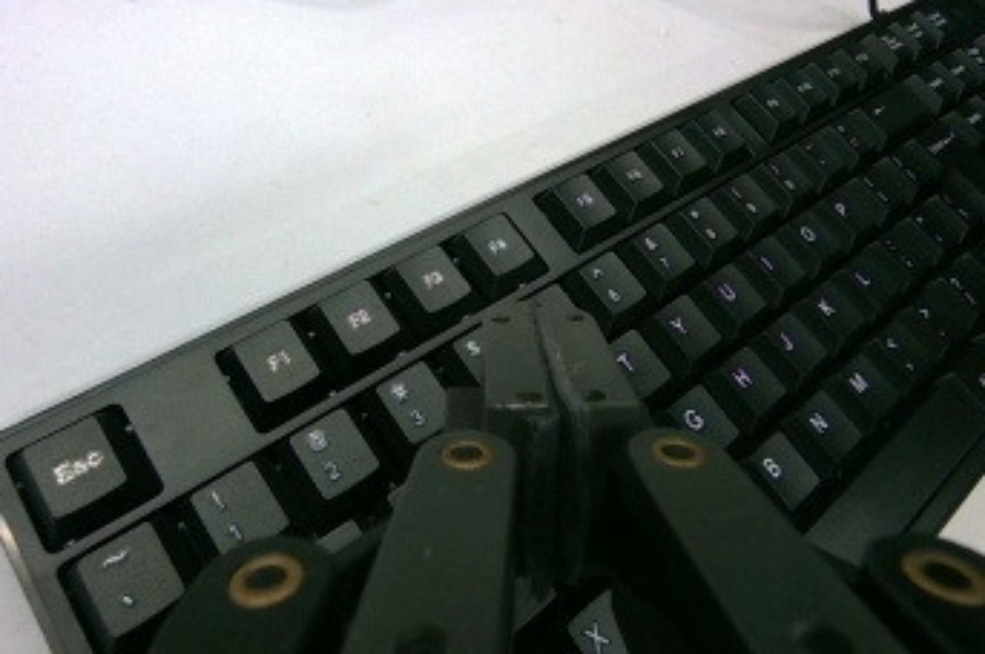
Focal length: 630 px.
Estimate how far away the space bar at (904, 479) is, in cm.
14.0
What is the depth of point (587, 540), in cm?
7.8
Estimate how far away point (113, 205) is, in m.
0.15
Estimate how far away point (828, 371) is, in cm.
16.0
